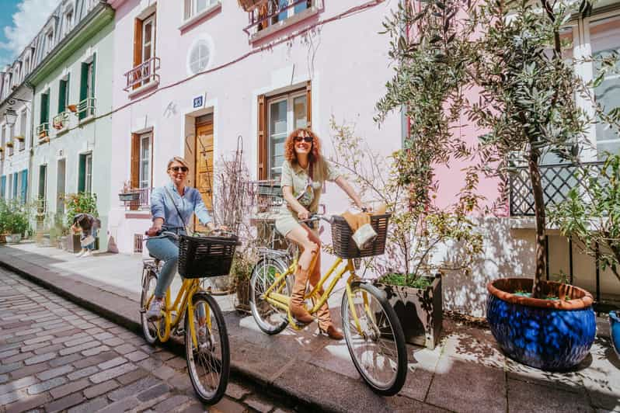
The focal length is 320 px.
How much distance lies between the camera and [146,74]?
8539mm

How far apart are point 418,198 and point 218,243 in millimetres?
2042

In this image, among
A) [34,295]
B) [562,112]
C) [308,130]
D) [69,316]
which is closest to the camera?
[562,112]

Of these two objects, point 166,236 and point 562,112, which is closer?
point 562,112

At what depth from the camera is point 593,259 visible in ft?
11.9

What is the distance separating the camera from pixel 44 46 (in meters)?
14.2

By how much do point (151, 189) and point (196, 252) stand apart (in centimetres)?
673

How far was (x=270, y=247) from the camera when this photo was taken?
193 inches

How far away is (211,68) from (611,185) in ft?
22.4

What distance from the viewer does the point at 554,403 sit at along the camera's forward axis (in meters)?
2.10

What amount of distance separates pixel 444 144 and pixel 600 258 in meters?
1.62

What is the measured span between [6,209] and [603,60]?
18.1 metres

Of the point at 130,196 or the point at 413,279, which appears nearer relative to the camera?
the point at 413,279

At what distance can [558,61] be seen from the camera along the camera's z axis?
2150 mm

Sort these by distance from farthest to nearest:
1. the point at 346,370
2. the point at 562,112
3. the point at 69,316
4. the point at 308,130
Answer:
the point at 69,316 > the point at 308,130 > the point at 346,370 > the point at 562,112

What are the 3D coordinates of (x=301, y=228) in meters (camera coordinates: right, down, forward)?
(-0.08, 0.20, 2.93)

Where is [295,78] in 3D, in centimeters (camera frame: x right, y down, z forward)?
(-25, -223, 550)

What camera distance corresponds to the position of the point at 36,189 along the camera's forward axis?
14.0 meters

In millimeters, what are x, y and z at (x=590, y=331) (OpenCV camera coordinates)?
(2129, 951, 2404)

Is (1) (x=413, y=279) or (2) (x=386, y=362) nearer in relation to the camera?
(2) (x=386, y=362)

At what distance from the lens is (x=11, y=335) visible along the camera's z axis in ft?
11.7

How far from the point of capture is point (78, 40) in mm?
10758

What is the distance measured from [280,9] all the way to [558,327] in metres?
5.99
